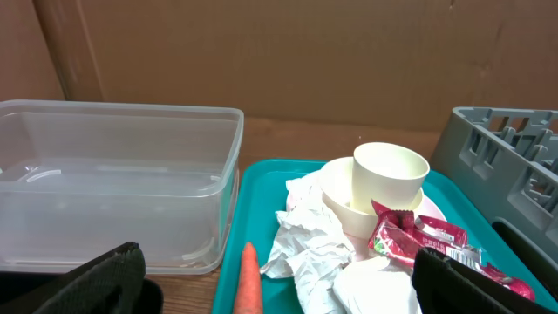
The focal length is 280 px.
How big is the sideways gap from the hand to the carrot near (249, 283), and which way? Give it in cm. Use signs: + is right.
-2.6
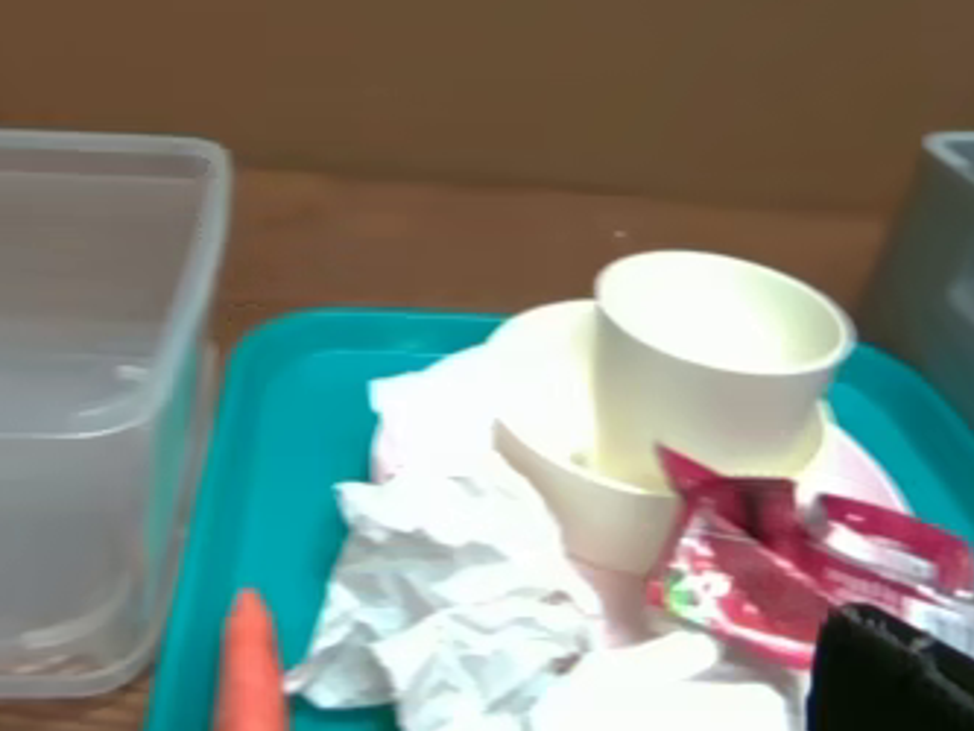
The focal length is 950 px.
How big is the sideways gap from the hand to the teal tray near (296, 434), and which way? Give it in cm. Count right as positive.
-2.7
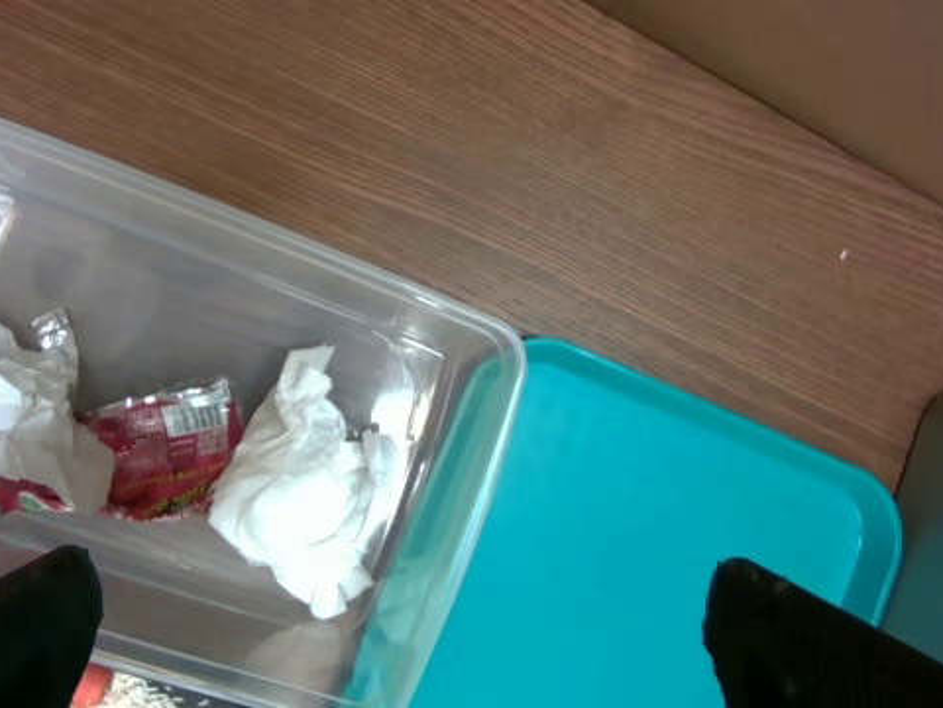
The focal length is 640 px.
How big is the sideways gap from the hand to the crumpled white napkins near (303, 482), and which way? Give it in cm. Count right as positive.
-4.9
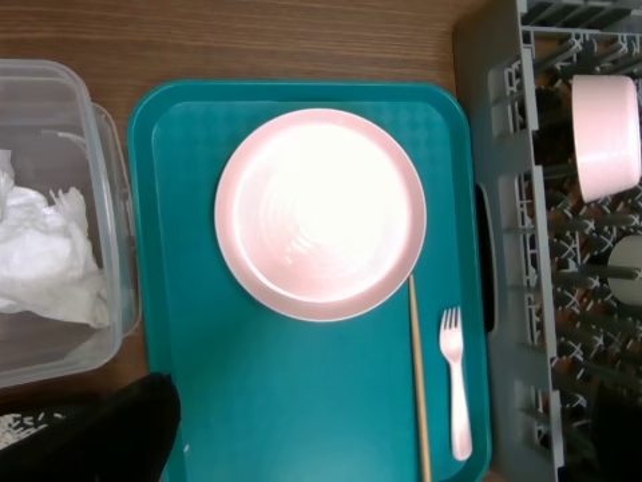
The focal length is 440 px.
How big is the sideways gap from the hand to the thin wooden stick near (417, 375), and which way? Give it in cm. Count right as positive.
3.1
